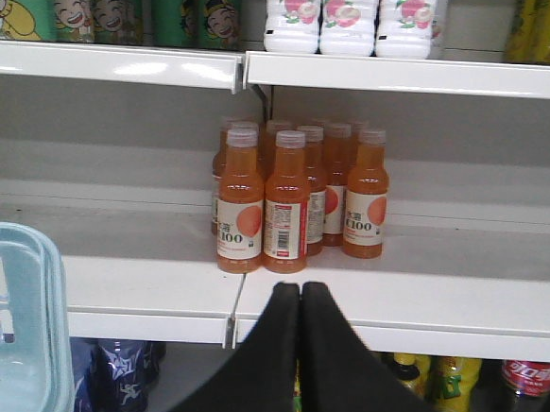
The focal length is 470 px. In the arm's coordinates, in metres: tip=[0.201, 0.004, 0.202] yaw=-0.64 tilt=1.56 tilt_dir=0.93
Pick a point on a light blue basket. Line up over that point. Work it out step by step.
Light blue basket: pixel (36, 375)
Spot straight below the gripper: below the image
Offset right in the image ≈ -0.171 m
Offset up in the image ≈ 0.168 m
Image right, in the arm's axes = (cos(yaw), sin(yaw)) = (cos(-0.64), sin(-0.64)) = (0.802, -0.597)
Image up, in the arm's axes = (-sin(yaw), cos(yaw)) = (0.597, 0.802)
Move = offset right × image right + offset up × image up = -0.171 × (0.802, -0.597) + 0.168 × (0.597, 0.802) = (-0.037, 0.237) m
Goal = tip + move = (0.201, 0.004) + (-0.037, 0.237) = (0.164, 0.241) m
Length of the move = √((-0.037)² + 0.237²) = 0.240 m
Lined up before moving (within 0.02 m)? 0.240 ≥ 0.02, so no
